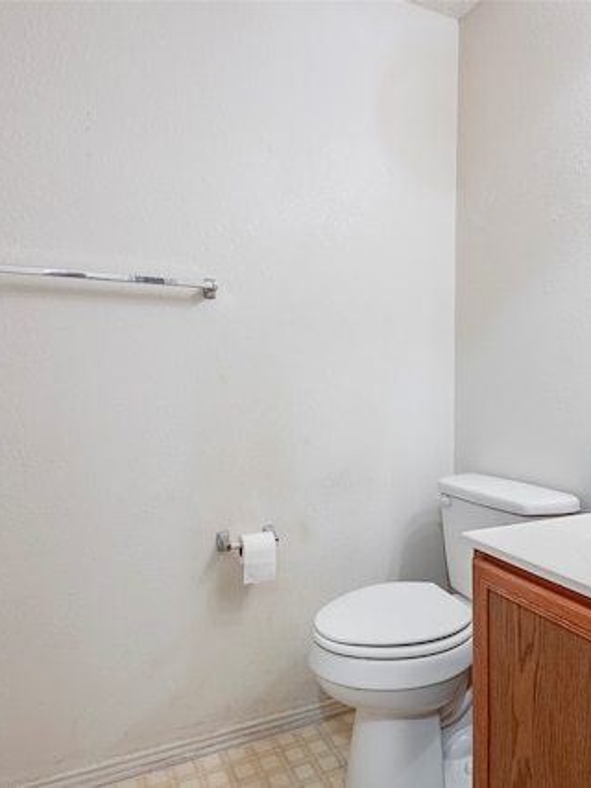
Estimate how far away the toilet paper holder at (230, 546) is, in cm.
151.2
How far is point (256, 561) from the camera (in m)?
1.478
